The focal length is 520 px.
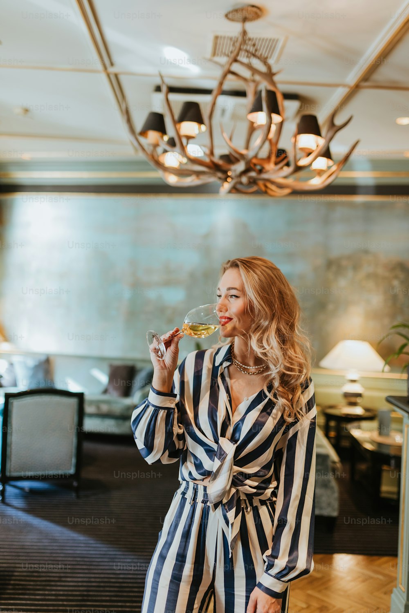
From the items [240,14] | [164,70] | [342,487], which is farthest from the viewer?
[342,487]

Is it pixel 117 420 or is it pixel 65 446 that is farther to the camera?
pixel 117 420

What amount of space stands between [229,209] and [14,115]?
2.64 metres

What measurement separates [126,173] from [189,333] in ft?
18.1

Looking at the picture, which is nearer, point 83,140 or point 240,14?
point 240,14

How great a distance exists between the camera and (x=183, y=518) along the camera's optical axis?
4.51 ft

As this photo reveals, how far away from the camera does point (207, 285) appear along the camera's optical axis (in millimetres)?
6488

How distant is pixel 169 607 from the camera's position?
129 centimetres

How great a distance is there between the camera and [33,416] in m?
3.91

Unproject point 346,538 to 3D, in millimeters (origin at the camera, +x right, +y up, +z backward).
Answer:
(971, -1588, -3553)

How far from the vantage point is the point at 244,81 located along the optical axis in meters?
3.14

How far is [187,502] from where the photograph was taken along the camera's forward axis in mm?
1398

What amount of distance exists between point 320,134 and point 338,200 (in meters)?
3.09

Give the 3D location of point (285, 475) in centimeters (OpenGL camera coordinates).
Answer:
(22, -45, -138)

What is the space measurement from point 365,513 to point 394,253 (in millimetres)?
3249

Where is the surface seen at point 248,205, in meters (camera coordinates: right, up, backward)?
(0.54, 1.25, -6.39)

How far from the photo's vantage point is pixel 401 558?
2430 millimetres

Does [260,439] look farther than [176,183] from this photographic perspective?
No

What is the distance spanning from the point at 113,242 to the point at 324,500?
4.26 meters

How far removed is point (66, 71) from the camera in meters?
3.92

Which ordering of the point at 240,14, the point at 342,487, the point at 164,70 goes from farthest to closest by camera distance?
the point at 342,487 → the point at 164,70 → the point at 240,14

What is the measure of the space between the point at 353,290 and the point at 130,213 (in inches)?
116

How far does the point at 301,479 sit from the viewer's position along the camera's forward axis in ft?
4.46
